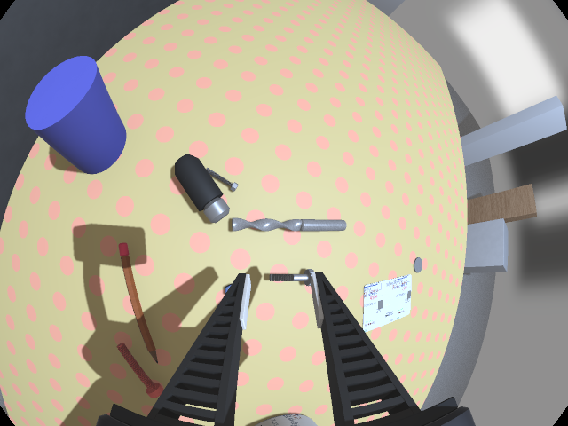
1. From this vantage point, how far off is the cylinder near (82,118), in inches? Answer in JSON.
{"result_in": 2.9}
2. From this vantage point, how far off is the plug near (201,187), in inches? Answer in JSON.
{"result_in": 5.4}
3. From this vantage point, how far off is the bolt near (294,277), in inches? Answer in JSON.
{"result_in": 6.5}
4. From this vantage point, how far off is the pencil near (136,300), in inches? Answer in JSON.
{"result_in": 4.7}
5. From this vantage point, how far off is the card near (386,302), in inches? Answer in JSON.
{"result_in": 8.2}
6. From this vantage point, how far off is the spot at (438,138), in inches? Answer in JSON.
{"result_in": 13.0}
